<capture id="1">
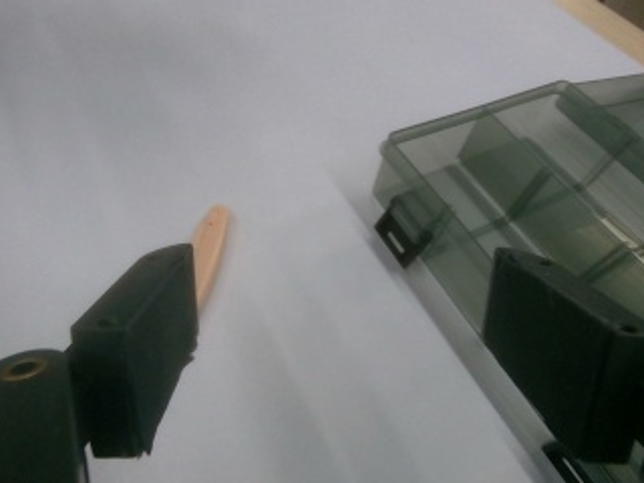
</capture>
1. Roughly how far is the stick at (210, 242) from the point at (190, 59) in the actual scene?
153 millimetres
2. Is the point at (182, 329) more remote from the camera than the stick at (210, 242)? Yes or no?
No
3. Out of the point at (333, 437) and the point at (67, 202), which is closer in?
The point at (333, 437)
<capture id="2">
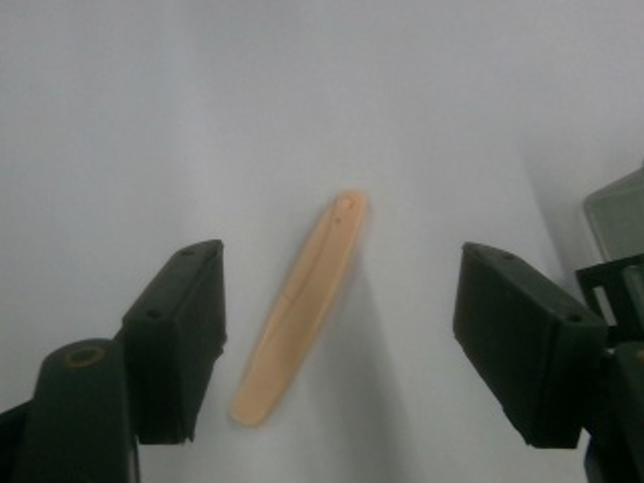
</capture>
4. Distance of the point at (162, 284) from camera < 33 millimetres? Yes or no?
No
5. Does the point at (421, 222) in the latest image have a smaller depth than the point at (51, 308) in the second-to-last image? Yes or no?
Yes
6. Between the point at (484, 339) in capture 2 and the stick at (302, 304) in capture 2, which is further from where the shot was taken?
The stick at (302, 304) in capture 2
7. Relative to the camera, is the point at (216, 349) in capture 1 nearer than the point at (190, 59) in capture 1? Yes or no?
Yes
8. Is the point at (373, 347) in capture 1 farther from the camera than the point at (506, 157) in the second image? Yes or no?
Yes
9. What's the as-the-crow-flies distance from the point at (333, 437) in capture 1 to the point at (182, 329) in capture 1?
108 millimetres
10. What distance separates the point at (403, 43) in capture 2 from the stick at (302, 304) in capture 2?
109 millimetres
